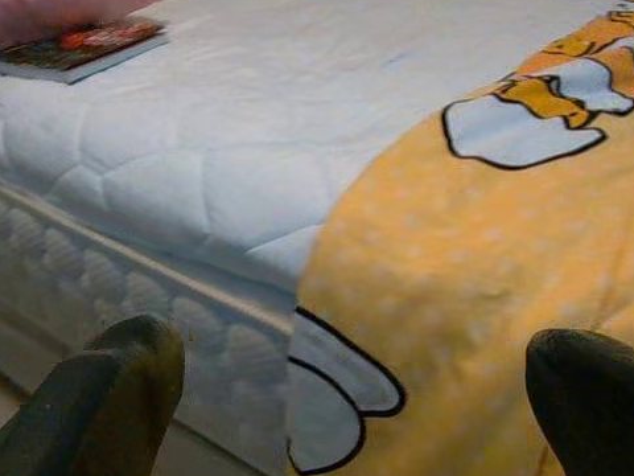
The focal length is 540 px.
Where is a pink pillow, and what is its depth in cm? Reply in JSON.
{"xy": [0, 20], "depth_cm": 68.0}
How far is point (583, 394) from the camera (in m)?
0.085
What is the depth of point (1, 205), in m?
0.631
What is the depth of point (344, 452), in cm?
40.4
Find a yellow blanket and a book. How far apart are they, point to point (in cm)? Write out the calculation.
Yellow blanket: at (567, 198), depth ≈ 35.5 cm
Book: at (75, 54), depth ≈ 68.6 cm
Offset in the image plane ≈ 53.3 cm
Depth offset = 68.6 - 35.5 = 33.1 cm
Distance = √(offset in the image plane² + depth offset²) = √(53.3² + 33.1²) = 62.7 cm
